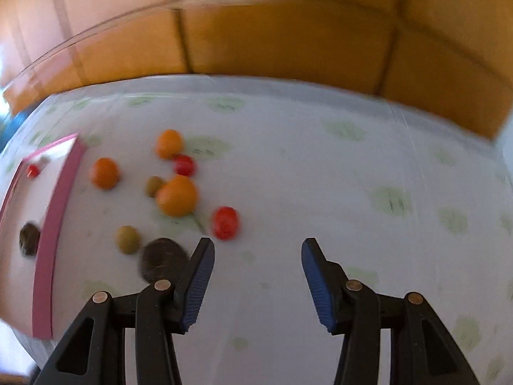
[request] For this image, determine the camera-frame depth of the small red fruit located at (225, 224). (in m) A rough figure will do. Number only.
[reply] 0.18
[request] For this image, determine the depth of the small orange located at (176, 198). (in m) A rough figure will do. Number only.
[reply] 0.18
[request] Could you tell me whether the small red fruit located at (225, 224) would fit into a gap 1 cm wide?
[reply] No.
